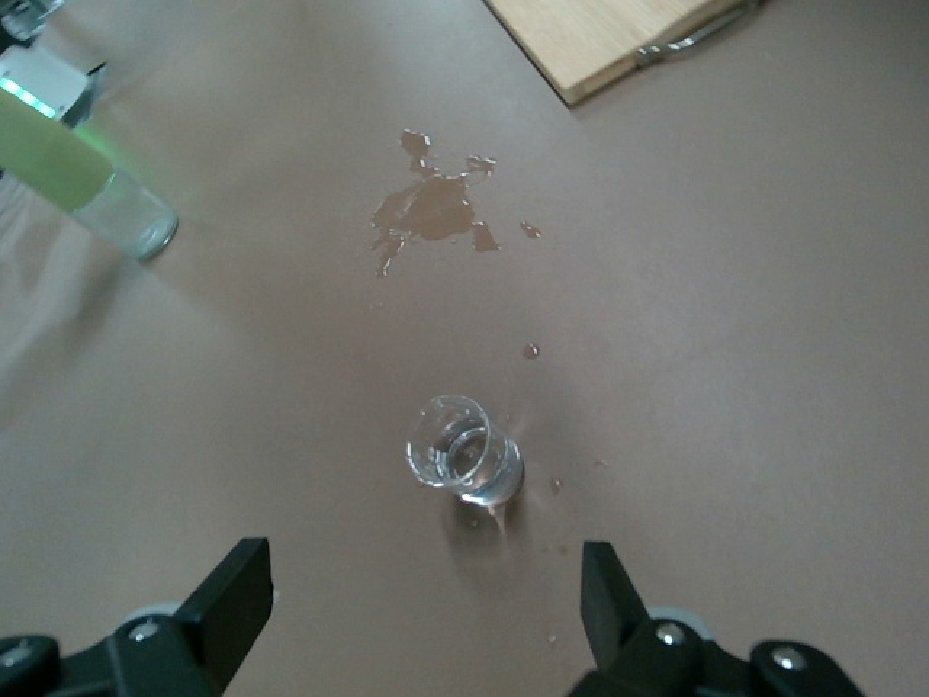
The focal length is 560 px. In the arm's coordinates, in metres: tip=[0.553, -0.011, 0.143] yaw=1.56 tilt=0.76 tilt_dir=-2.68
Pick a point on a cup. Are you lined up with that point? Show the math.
Cup: at (459, 450)
Going straight down, the gripper lands at: (565, 608)
Error right in the image ≈ -0.056 m
Error up in the image ≈ 0.092 m
Image right, in the arm's axes = (cos(yaw), sin(yaw)) = (cos(1.56), sin(1.56)) = (0.011, 1.000)
Image up, in the arm's axes = (-sin(yaw), cos(yaw)) = (-1.000, 0.011)
Move = error right × image right + error up × image up = -0.056 × (0.011, 1.000) + 0.092 × (-1.000, 0.011) = (-0.093, -0.055) m
New position = tip + move = (0.553, -0.011) + (-0.093, -0.055) = (0.460, -0.066) m
Distance to move = √((-0.093)² + (-0.055)²) = 0.108 m
Lined up (within 0.02 m)? 0.108 ≥ 0.02, so no
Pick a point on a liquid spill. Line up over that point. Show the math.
Liquid spill: at (433, 209)
Going straight down, the gripper lands at: (565, 608)
Error right in the image ≈ -0.078 m
Error up in the image ≈ 0.308 m
Image right, in the arm's axes = (cos(yaw), sin(yaw)) = (cos(1.56), sin(1.56)) = (0.011, 1.000)
Image up, in the arm's axes = (-sin(yaw), cos(yaw)) = (-1.000, 0.011)
Move = error right × image right + error up × image up = -0.078 × (0.011, 1.000) + 0.308 × (-1.000, 0.011) = (-0.309, -0.075) m
New position = tip + move = (0.553, -0.011) + (-0.309, -0.075) = (0.244, -0.086) m
Distance to move = √((-0.309)² + (-0.075)²) = 0.318 m
Already lined up (within 0.02 m)? 0.318 ≥ 0.02, so no
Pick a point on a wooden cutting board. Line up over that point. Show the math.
Wooden cutting board: at (582, 42)
Going straight down, the gripper lands at: (565, 608)
Error right in the image ≈ 0.067 m
Error up in the image ≈ 0.425 m
Image right, in the arm's axes = (cos(yaw), sin(yaw)) = (cos(1.56), sin(1.56)) = (0.011, 1.000)
Image up, in the arm's axes = (-sin(yaw), cos(yaw)) = (-1.000, 0.011)
Move = error right × image right + error up × image up = 0.067 × (0.011, 1.000) + 0.425 × (-1.000, 0.011) = (-0.424, 0.072) m
New position = tip + move = (0.553, -0.011) + (-0.424, 0.072) = (0.129, 0.061) m
Distance to move = √((-0.424)² + 0.072²) = 0.430 m
Already lined up (within 0.02 m)? 0.430 ≥ 0.02, so no
